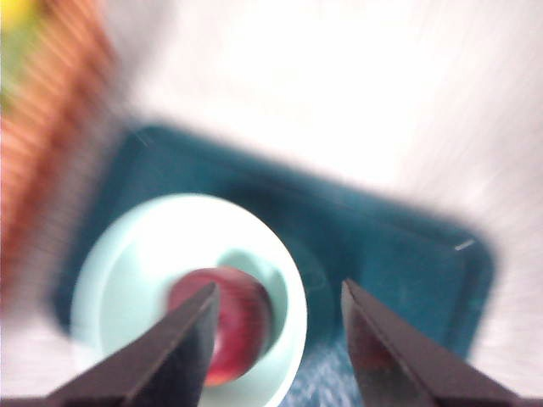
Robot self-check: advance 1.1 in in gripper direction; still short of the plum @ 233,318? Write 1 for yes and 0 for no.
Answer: 1
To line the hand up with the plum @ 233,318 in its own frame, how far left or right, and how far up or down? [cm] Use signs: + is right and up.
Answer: (-2.4, -5.4)
